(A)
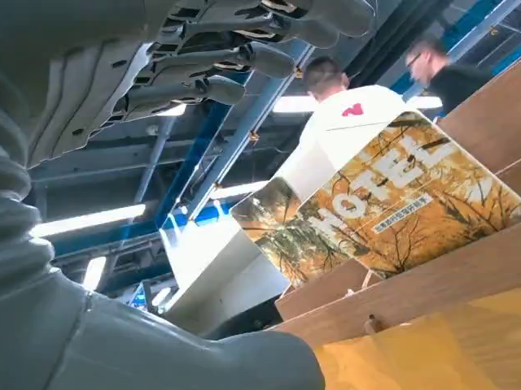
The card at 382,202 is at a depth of 3.8 inches.
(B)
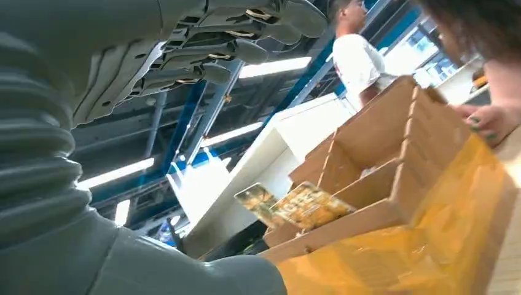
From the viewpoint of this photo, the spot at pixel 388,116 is 10.2 inches away.
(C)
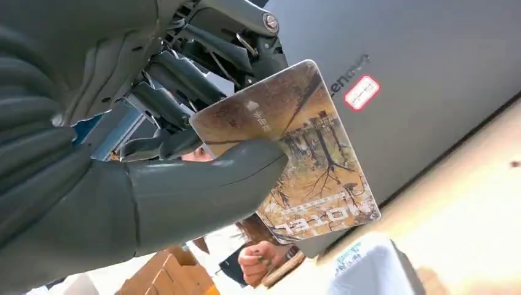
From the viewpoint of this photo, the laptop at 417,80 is 11.6 inches away.
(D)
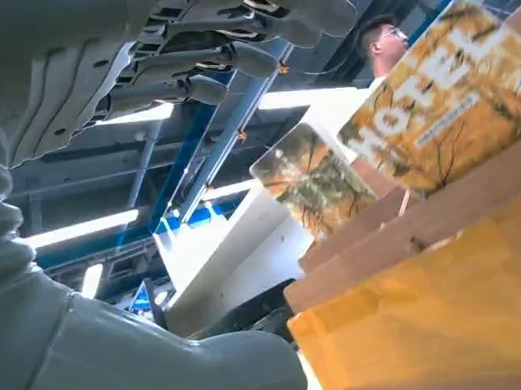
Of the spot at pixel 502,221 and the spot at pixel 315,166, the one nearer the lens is the spot at pixel 502,221.
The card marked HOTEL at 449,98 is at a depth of 3.8 inches.
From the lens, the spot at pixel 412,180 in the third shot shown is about 12.2 inches away.
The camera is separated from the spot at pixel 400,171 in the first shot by 3.5 inches.
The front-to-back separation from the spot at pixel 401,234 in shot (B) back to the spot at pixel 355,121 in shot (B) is 5.1 inches.
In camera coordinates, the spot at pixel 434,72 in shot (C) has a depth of 11.4 inches.
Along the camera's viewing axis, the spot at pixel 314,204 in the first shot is 4.3 inches out.
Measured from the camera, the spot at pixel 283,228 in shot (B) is 11.0 inches away.
